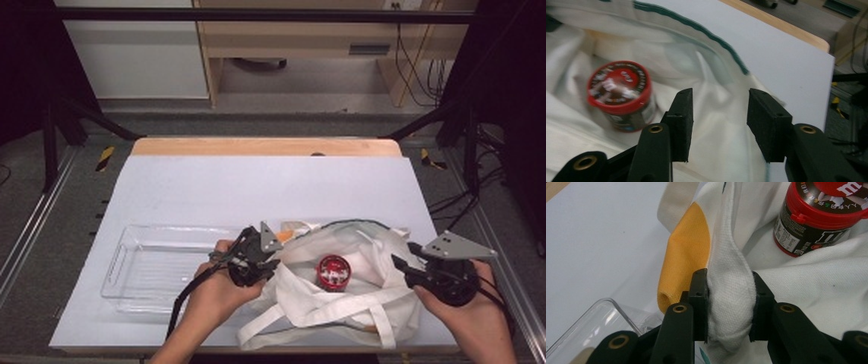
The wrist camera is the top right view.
Guess the length of the jar at (x=620, y=96).
Options: 43 millimeters | 90 millimeters
90 millimeters

So how far away from us is the jar at (x=620, y=96) in this picture?
Options: 81 millimeters | 711 millimeters | 344 millimeters | 167 millimeters
167 millimeters

